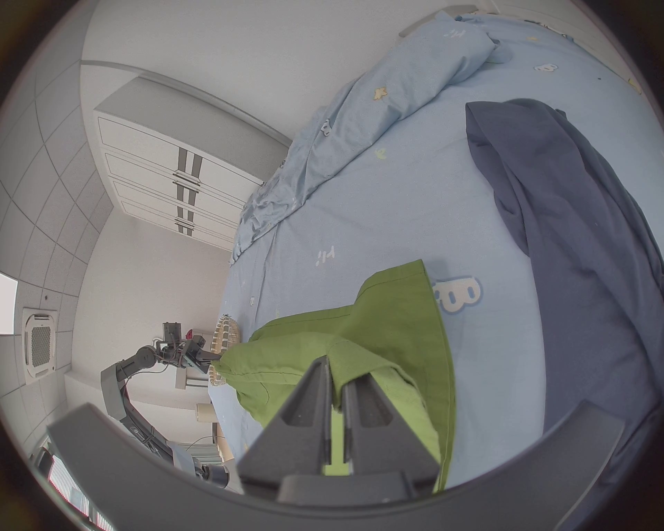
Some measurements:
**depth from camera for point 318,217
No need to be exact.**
Roughly 16 in

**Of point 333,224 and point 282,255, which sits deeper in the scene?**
Point 282,255

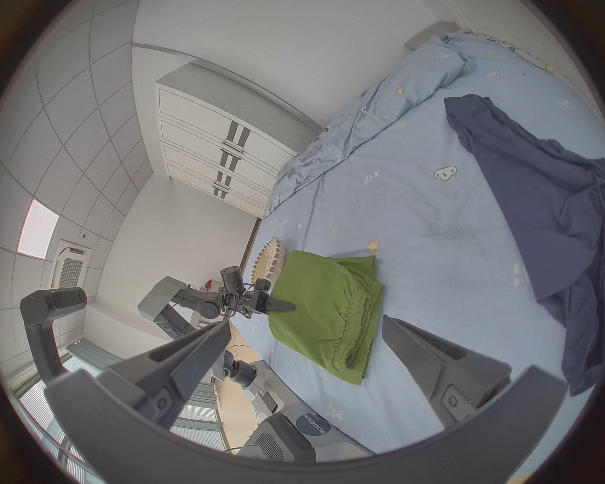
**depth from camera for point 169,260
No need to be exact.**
Roughly 111 in

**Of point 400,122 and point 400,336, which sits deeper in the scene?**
Point 400,122

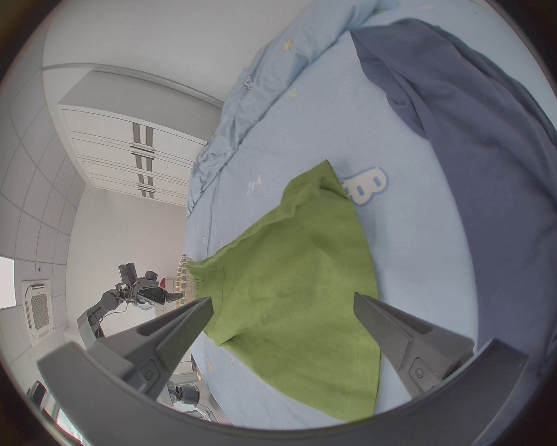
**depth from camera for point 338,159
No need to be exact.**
Roughly 6 in

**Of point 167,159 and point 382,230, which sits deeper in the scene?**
Point 167,159

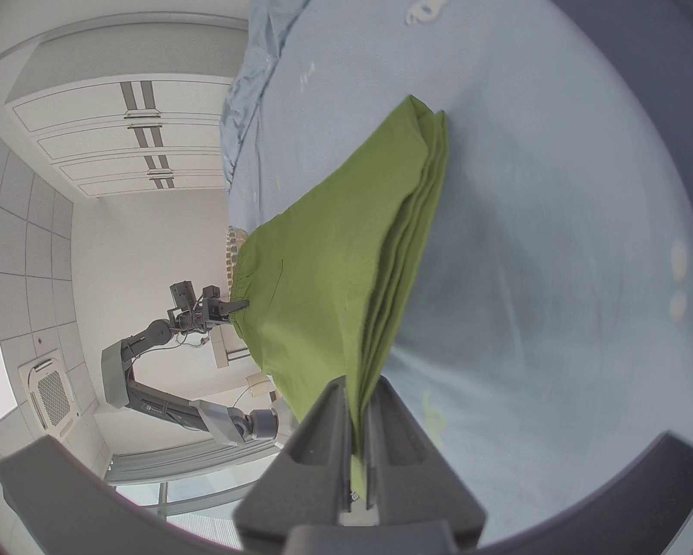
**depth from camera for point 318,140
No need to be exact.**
Roughly 10 in

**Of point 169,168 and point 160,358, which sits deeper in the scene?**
Point 160,358

